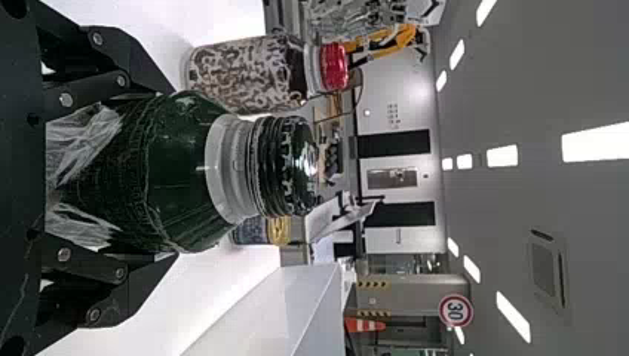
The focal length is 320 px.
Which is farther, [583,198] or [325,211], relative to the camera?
[583,198]

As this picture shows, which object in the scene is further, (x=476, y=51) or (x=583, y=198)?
(x=476, y=51)

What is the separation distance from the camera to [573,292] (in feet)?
10.403

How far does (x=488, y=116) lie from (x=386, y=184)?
5214 millimetres

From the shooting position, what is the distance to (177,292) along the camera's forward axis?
0.245 m

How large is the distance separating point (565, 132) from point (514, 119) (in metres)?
1.338

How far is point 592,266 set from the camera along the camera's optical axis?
112.10 inches

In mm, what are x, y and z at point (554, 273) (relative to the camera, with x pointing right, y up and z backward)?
(2636, -1070, -3505)

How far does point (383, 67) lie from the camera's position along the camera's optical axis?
1020.0 centimetres

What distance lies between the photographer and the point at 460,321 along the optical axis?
4.509m

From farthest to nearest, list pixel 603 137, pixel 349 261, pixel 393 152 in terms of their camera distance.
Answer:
pixel 393 152 → pixel 603 137 → pixel 349 261

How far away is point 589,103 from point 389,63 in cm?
796.3

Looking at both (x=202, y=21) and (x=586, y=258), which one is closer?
(x=202, y=21)

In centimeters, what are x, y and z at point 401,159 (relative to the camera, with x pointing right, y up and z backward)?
(277.8, 56.0, -1034.1)

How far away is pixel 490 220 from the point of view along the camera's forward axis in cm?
571.5

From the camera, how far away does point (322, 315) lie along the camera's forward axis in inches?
18.45

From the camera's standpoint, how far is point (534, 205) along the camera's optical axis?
3.904m

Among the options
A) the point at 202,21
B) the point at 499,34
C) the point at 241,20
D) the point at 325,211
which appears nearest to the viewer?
the point at 202,21

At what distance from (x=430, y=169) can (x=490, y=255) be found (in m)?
4.650

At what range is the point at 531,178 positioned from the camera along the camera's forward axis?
12.997ft

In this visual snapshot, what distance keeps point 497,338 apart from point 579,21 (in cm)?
502.4

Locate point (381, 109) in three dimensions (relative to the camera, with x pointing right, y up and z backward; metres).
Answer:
(2.143, 2.172, -10.266)

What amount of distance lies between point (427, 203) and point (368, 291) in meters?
3.624
